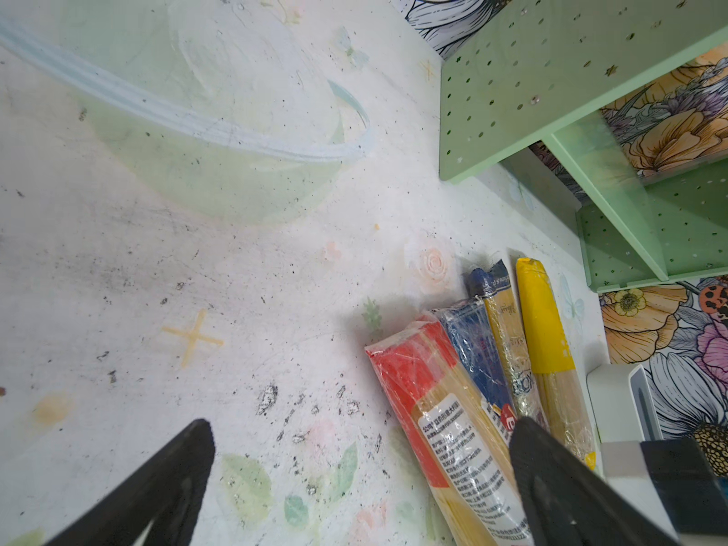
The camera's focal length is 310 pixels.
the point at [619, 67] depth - 24.0 centimeters
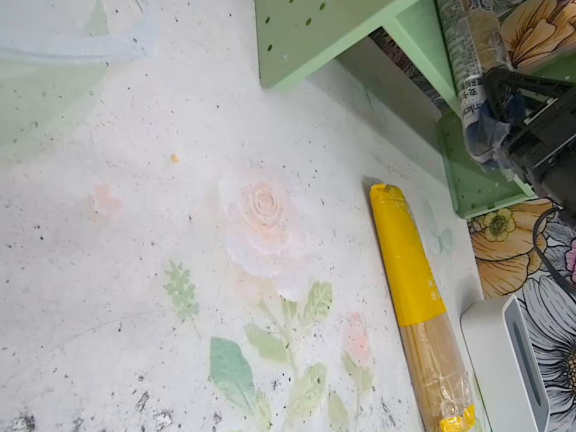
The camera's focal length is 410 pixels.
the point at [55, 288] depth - 19.7 centimeters
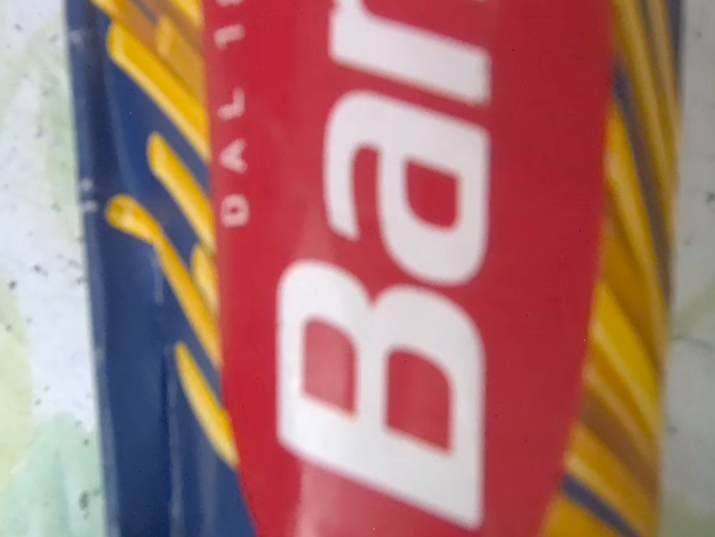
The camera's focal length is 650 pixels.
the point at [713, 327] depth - 9.6 centimeters
